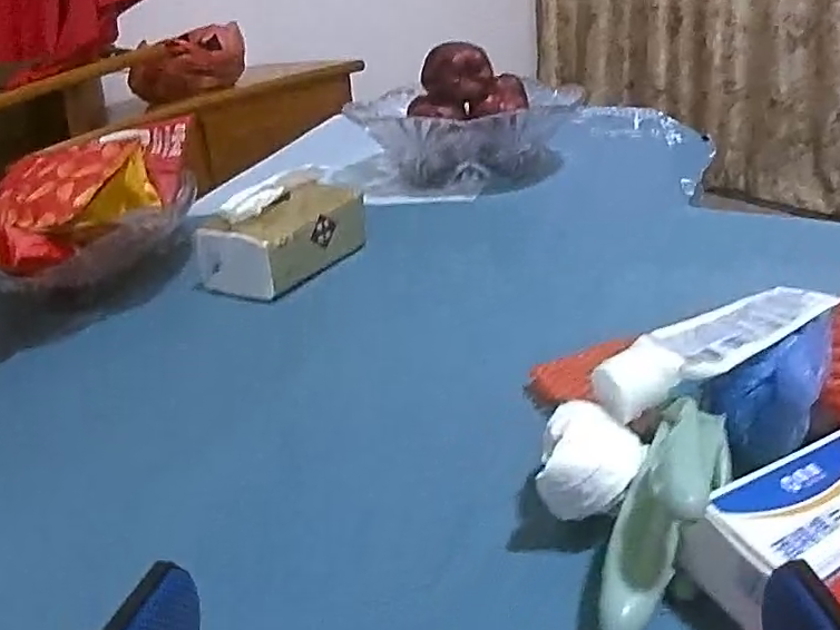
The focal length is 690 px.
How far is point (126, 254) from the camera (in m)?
0.510
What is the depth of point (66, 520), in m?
0.304
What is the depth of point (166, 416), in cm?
38.3
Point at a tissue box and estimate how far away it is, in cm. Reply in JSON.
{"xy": [313, 226], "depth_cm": 51.4}
